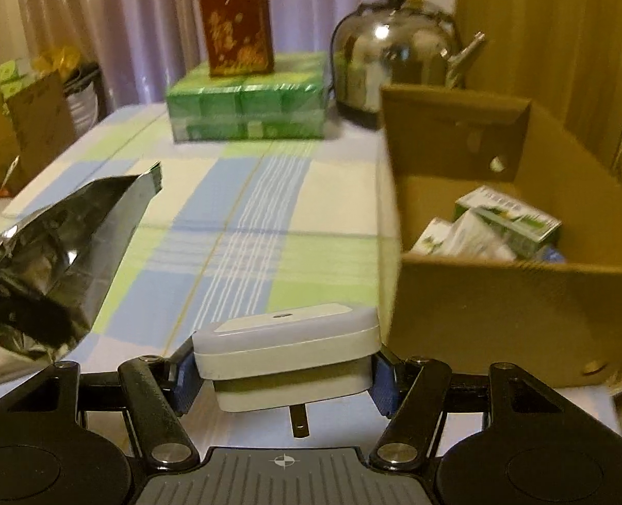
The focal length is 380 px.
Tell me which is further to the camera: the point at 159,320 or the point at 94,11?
the point at 94,11

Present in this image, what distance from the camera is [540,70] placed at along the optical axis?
2.143 ft

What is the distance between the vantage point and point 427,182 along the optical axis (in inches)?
19.75

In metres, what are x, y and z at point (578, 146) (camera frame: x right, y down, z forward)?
(0.277, -0.106, 0.314)

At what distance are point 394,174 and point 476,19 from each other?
42.7cm

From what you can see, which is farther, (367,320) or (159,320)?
(159,320)

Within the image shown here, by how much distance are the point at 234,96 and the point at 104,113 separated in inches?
54.75

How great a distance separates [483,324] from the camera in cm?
21.5

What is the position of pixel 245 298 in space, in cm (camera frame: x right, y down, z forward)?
(-6.0, 4.3, 35.2)

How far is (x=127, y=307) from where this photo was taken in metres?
0.341

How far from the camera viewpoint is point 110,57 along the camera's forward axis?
1.432 meters

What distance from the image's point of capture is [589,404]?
0.239 m

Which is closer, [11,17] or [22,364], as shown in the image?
[22,364]

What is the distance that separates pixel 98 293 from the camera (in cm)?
17.3

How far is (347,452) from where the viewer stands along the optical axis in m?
0.059

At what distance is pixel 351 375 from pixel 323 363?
0.47 inches

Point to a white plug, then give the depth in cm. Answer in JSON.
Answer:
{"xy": [284, 341], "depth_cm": 10.6}

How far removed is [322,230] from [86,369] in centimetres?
28.3
